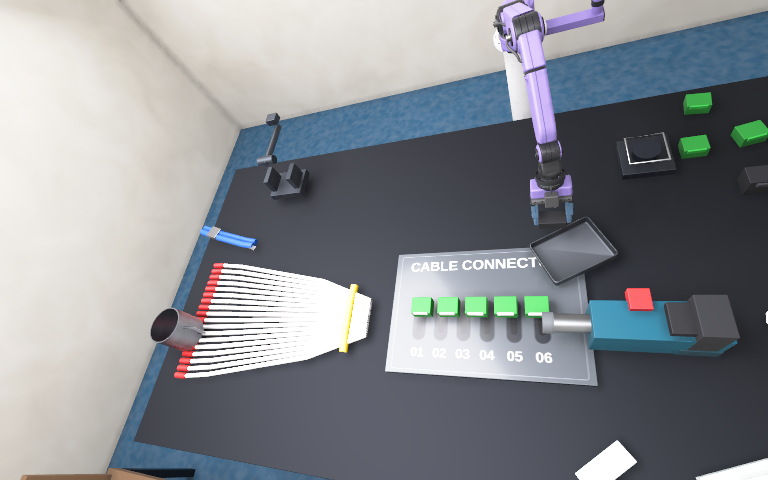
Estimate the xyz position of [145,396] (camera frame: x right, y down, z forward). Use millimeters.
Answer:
(-1478, 970, 2407)

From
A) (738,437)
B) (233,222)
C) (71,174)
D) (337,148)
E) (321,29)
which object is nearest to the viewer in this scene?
(738,437)

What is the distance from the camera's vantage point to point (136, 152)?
100.32 inches

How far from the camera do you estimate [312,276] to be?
4.653ft

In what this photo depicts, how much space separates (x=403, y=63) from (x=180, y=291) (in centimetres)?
222.2

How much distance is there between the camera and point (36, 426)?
1.963m

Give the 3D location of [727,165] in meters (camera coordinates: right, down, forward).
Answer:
(0.942, -0.204, 1.066)

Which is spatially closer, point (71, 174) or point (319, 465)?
point (319, 465)

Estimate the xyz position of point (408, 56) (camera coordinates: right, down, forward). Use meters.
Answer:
(0.164, -1.228, 2.599)

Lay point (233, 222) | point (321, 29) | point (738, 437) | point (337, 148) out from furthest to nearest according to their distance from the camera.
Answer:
point (337, 148) → point (321, 29) → point (233, 222) → point (738, 437)

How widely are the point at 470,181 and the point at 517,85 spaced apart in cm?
39.4

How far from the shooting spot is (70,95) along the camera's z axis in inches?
86.95

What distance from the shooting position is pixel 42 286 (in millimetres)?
2026

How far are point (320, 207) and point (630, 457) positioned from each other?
48.55 inches

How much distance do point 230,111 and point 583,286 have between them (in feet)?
10.276

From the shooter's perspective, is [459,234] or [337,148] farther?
[337,148]

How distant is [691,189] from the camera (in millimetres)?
1071

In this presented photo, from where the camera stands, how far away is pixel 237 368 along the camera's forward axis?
1.327 meters

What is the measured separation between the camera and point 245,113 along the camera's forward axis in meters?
3.276

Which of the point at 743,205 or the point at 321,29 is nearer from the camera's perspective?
the point at 743,205

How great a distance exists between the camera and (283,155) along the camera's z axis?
3050mm

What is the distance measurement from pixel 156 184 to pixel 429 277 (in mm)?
2287

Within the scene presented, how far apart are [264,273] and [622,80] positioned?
221.0 centimetres
